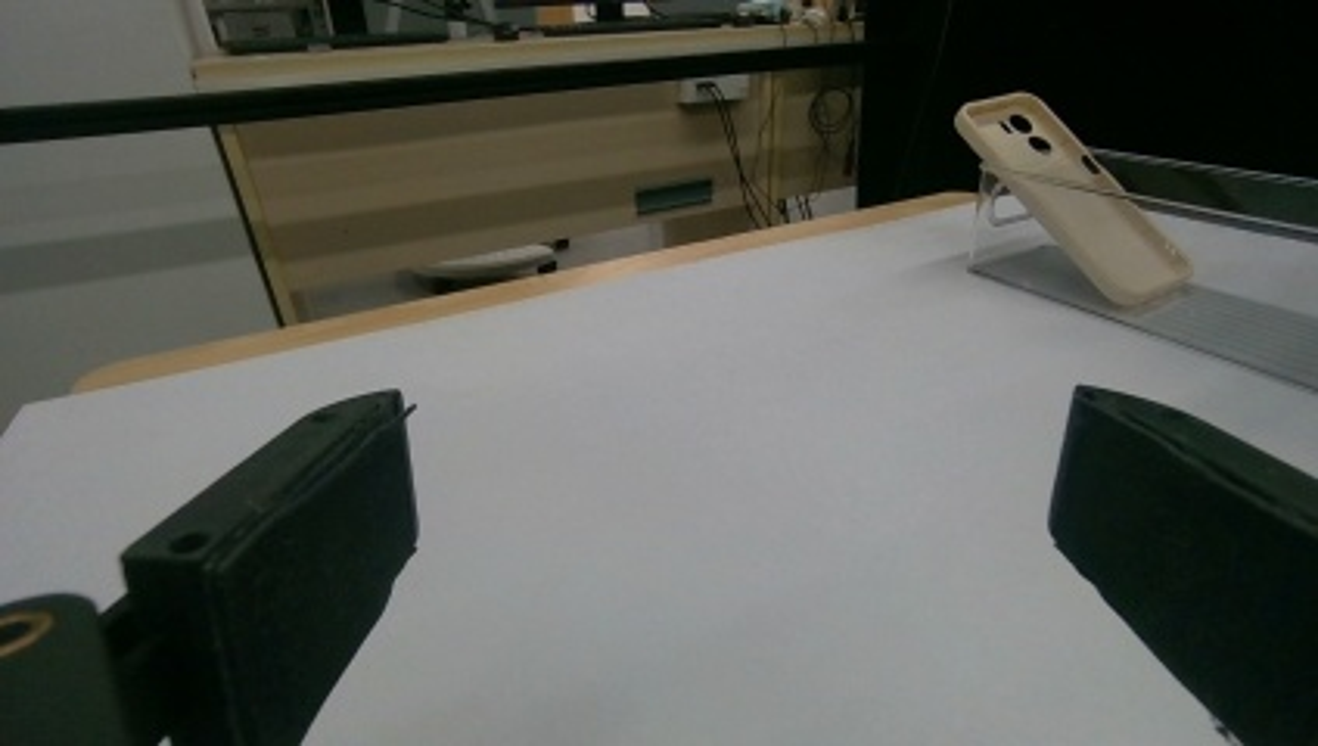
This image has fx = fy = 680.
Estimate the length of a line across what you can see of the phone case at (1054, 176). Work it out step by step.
True size ~ 17.5 cm
Edges: (984, 99), (1162, 294)
Size in pixels = sqrt((1162 - 984)**2 + (294 - 99)**2) = 264 px
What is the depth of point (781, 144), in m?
1.70
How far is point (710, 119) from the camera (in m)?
1.59
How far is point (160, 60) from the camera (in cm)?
107.3
